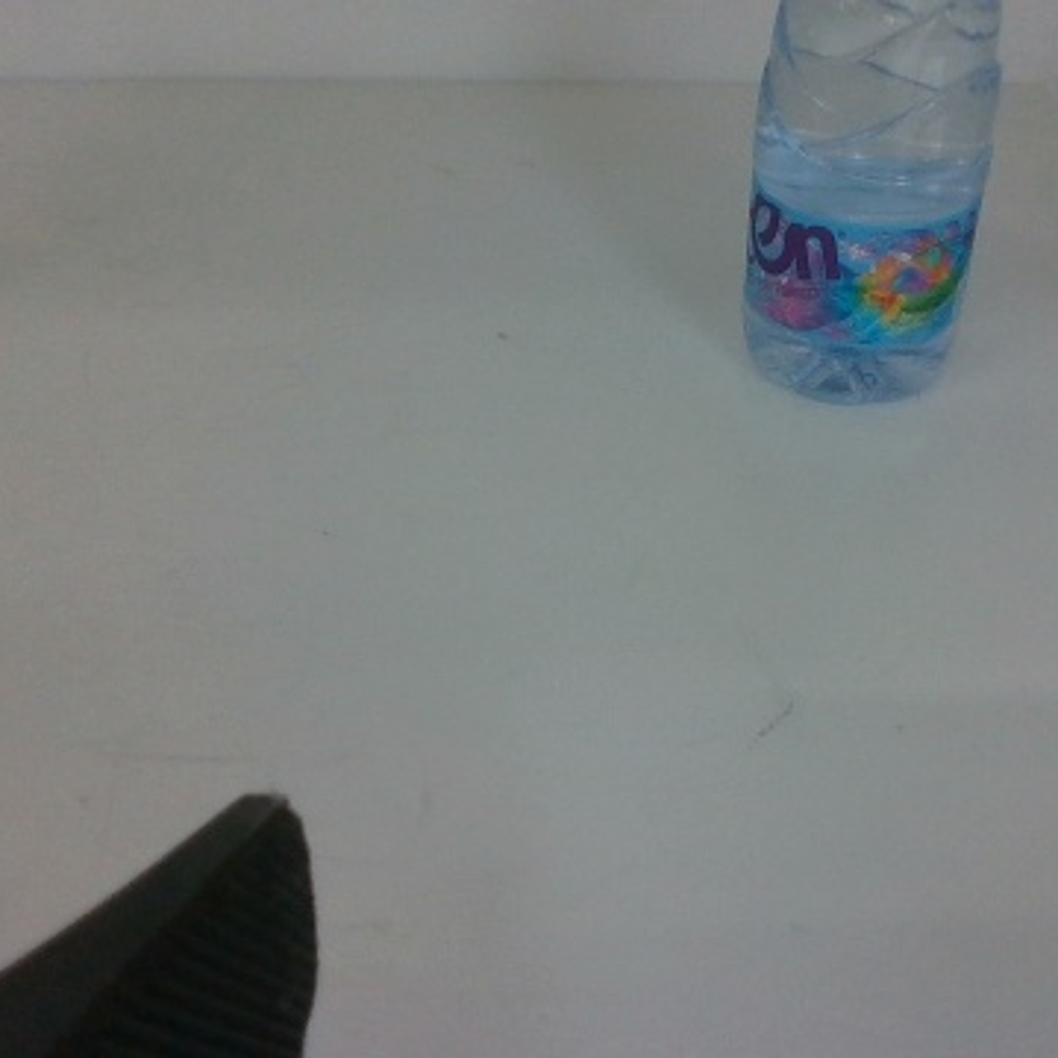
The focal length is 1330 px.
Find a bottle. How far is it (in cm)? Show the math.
Pixel: (883, 77)
Opposite edges: (755, 188), (977, 206)
Span in the image = √((977 - 755)² + (206 - 188)²) = 223 px
Physical span ≈ 6.1 cm
Distance from the camera = focal length · physical span / span in the image = 1330 · 6.1 / 223 = 36.4 cm
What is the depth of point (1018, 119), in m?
0.577
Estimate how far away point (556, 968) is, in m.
0.251
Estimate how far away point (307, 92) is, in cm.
58.0
